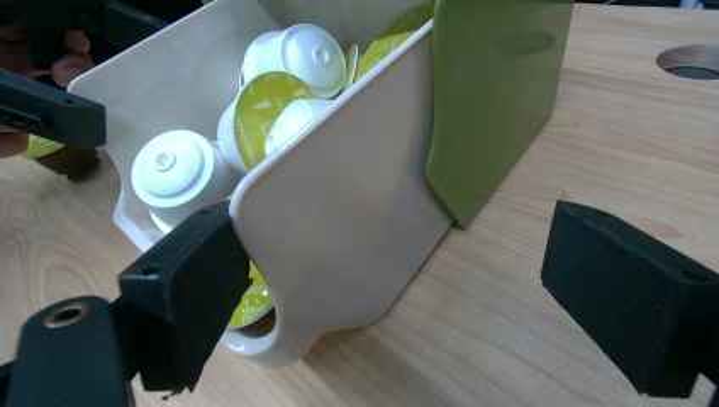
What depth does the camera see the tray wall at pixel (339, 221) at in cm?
11.0 cm
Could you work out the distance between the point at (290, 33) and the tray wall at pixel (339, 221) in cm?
11.4 cm
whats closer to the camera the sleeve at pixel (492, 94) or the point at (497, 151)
the sleeve at pixel (492, 94)
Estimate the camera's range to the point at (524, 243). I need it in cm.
18.6 cm
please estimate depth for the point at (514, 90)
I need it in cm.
17.8 cm
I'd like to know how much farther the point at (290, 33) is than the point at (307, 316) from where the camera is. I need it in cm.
5.7 cm
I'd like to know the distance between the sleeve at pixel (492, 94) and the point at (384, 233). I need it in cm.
7.8 cm
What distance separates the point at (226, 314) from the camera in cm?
8.0 cm
